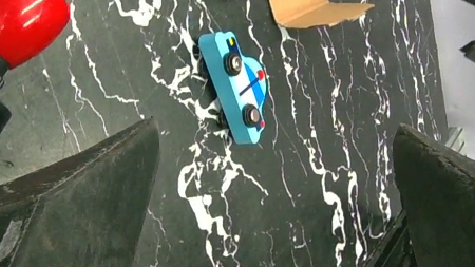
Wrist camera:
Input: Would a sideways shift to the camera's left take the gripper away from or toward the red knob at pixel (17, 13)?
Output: toward
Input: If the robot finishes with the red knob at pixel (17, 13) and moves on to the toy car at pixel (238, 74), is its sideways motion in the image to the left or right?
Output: right
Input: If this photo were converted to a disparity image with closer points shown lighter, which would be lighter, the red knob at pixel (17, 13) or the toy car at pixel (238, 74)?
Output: the red knob
